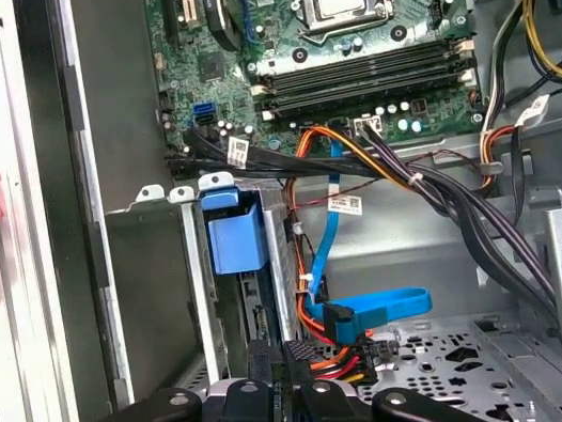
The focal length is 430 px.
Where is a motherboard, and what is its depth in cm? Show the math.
Position in the image: (285, 33)
Endpoints: (152, 44), (472, 41)
Apparent size = √((472 - 152)² + (44 - 41)²) = 320 px
Actual size ≈ 24.7 cm
Depth = focal length × actual size / apparent size = 430 × 24.7 / 320 = 33.2 cm
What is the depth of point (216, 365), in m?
0.208
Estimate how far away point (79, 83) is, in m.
0.204
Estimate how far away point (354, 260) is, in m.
0.346
